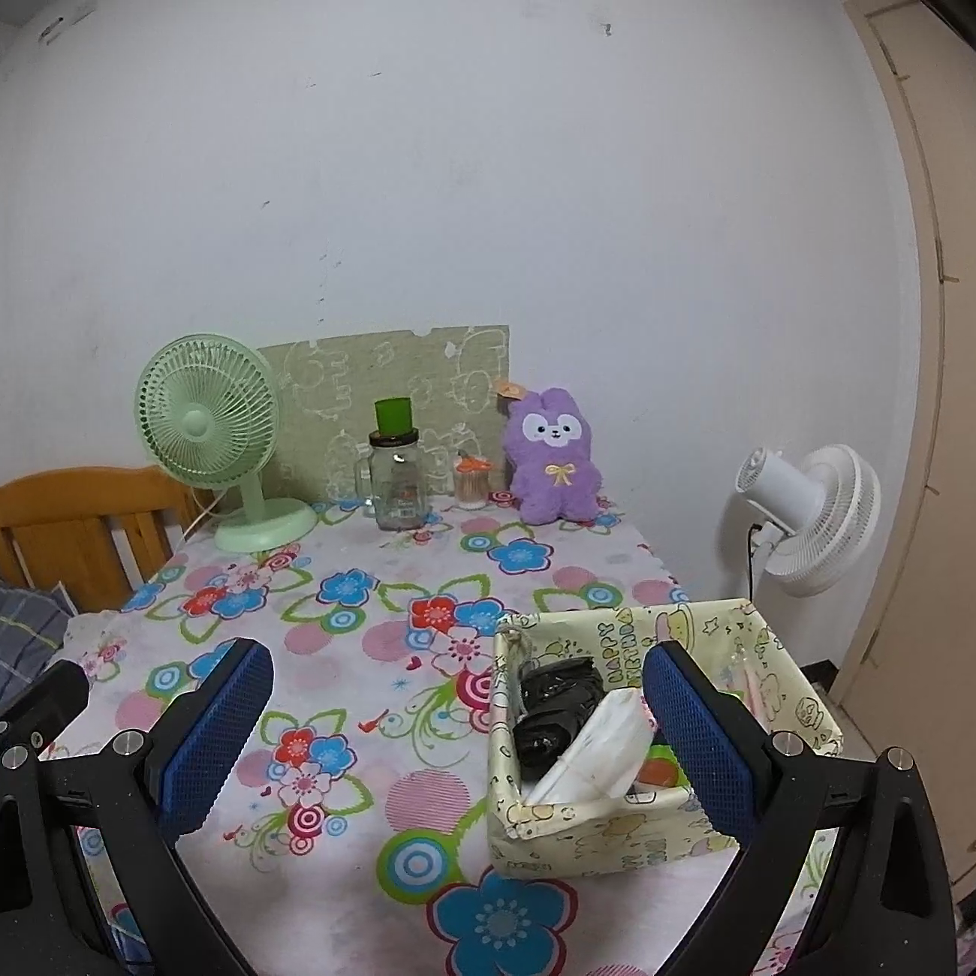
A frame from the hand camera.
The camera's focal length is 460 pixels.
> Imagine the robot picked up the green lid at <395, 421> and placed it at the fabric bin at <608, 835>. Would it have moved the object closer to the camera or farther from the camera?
Closer.
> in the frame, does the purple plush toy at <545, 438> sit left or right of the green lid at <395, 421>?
Right.
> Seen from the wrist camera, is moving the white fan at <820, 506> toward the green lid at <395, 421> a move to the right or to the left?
Left.
